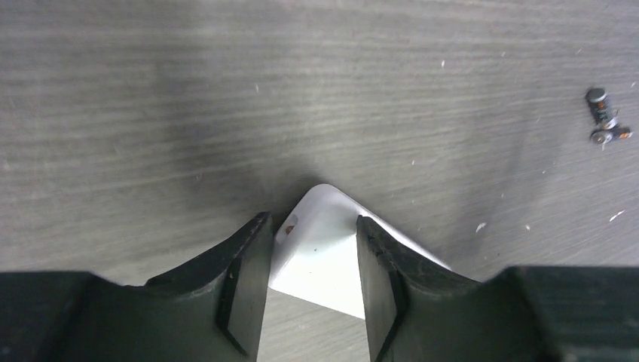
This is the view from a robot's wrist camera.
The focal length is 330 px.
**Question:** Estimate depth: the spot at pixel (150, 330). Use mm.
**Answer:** 49 mm

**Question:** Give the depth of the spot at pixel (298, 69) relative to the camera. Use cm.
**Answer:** 13.2 cm

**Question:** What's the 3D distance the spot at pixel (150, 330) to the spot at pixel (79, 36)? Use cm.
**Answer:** 9.5 cm

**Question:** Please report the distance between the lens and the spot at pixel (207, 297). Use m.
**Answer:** 0.065 m

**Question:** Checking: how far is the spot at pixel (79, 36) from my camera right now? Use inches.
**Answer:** 3.8 in

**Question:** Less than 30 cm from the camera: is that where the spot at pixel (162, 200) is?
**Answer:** yes

